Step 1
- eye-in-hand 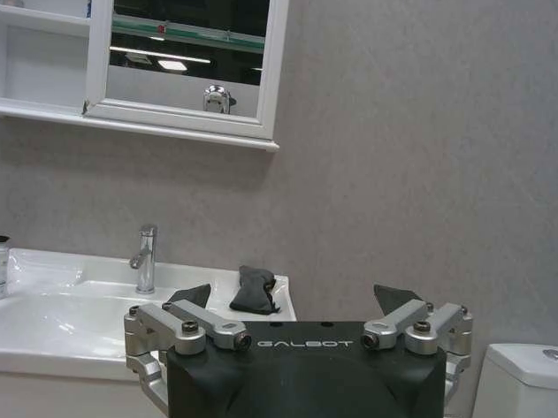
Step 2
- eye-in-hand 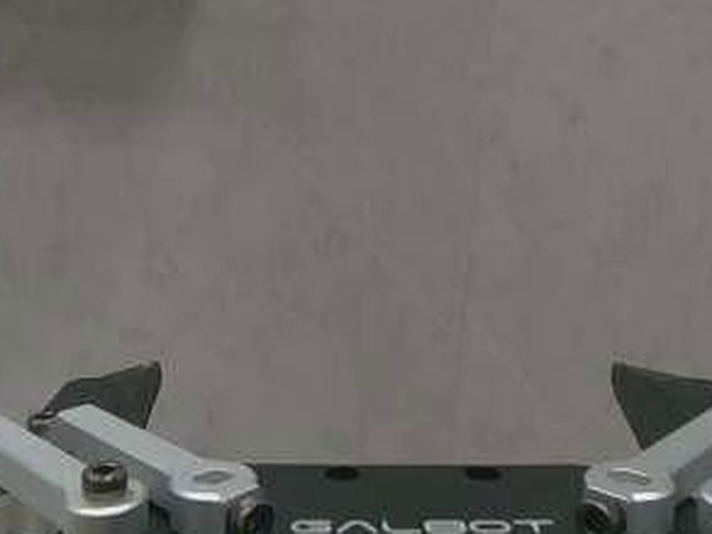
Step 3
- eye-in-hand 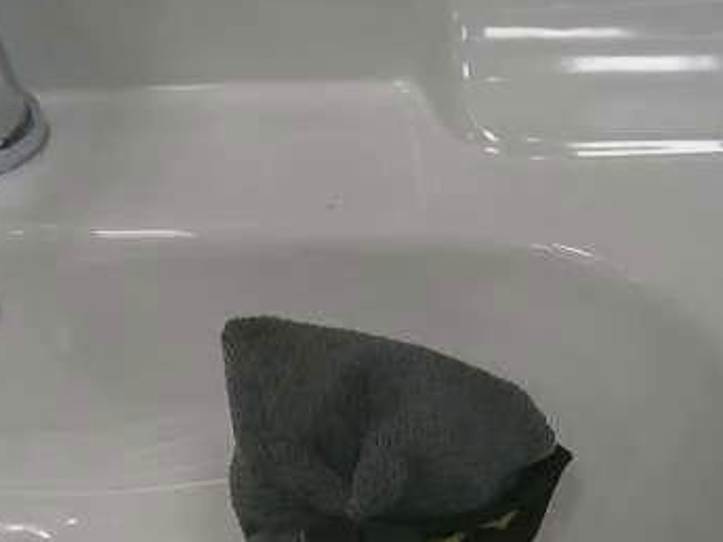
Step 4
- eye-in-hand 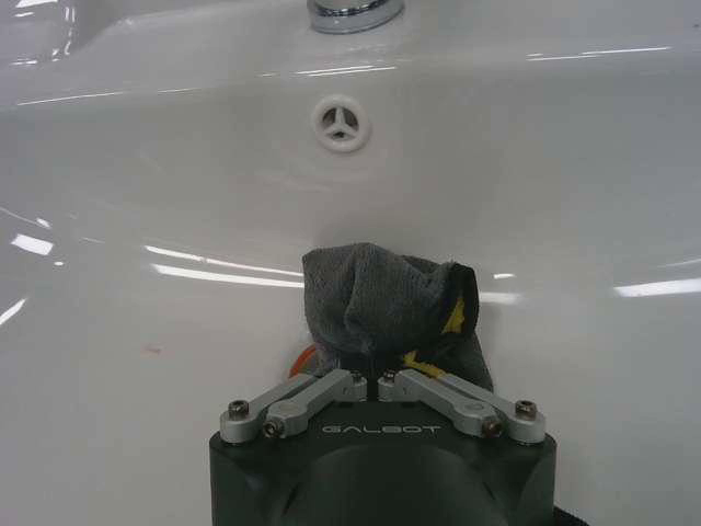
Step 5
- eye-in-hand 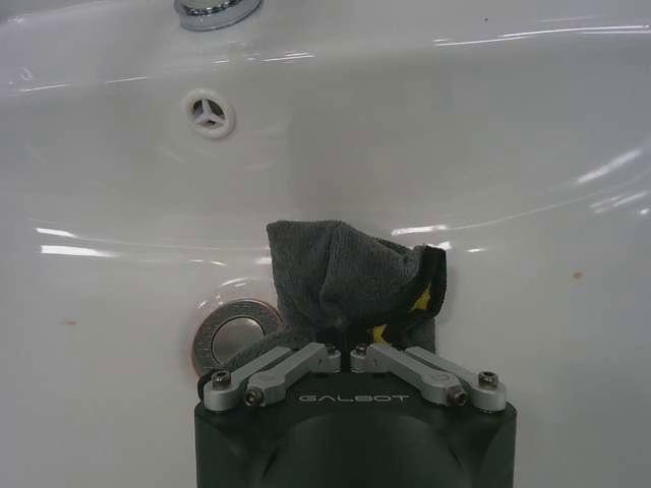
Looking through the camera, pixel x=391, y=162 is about 23.1 cm away.
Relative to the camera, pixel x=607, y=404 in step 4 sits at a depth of 19.9 cm.
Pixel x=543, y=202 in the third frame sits 28.8 cm from the camera.
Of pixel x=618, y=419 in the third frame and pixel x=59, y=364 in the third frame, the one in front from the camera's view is pixel x=618, y=419 in the third frame.
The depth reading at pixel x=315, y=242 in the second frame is 55.8 cm.
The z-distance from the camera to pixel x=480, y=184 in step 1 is 101.4 cm.
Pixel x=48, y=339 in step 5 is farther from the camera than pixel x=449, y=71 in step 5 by 9.9 cm.
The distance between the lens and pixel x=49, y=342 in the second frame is 54.2 cm.
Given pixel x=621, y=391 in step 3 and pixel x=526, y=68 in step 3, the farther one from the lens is pixel x=526, y=68 in step 3.
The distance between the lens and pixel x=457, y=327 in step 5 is 23.3 cm.
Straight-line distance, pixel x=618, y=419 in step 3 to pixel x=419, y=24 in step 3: 17.7 cm.
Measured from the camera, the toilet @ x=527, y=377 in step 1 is 89.6 cm away.
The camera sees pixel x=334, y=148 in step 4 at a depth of 22.2 cm.
